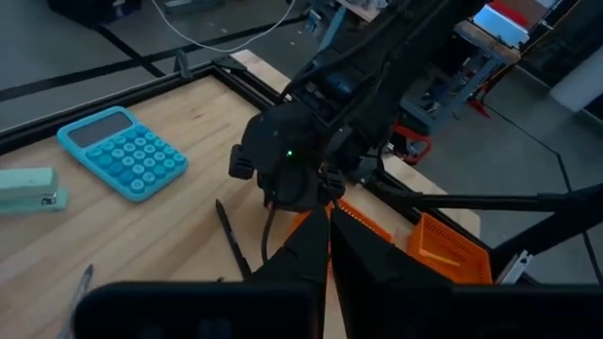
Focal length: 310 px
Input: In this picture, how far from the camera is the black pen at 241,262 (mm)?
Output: Measured from the camera, the black pen at 241,262 is 432 millimeters away.
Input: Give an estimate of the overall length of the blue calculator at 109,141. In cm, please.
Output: The actual length of the blue calculator at 109,141 is close to 15.9 centimeters.
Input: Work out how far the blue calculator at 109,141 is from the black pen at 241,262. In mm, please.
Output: The real-world distance between the blue calculator at 109,141 and the black pen at 241,262 is approximately 265 millimeters.
